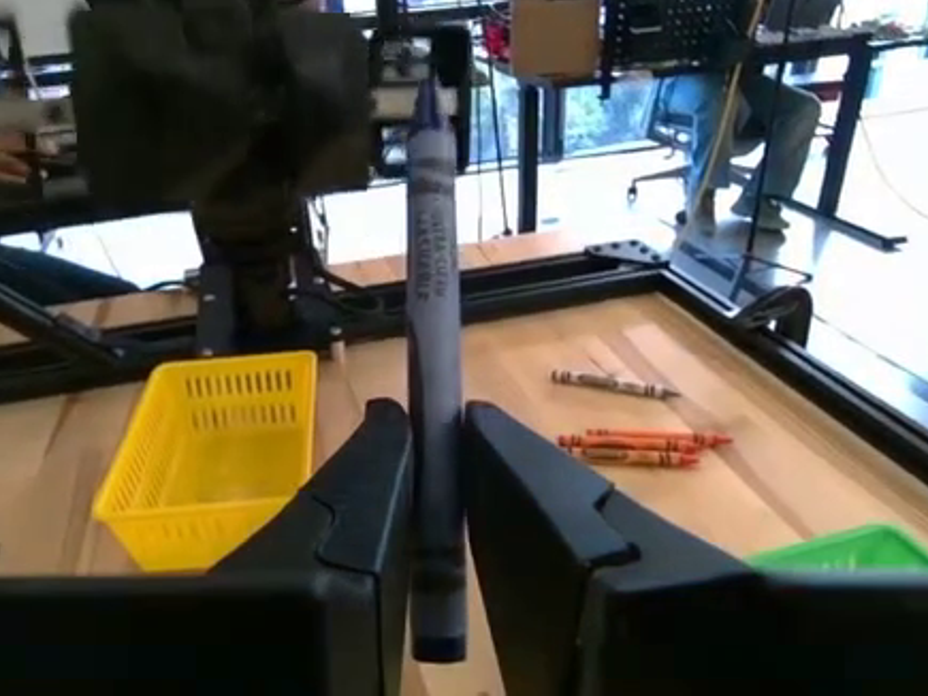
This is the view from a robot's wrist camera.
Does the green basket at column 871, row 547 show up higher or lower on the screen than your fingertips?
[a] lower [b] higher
[a]
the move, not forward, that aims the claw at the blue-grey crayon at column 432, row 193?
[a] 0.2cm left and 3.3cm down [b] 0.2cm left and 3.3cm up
[b]
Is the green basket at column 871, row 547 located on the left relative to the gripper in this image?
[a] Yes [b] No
[b]
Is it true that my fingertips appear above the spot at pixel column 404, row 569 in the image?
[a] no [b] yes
[b]
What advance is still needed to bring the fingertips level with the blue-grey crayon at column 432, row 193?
2.1cm
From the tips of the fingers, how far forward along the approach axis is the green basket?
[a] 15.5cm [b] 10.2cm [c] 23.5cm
[a]
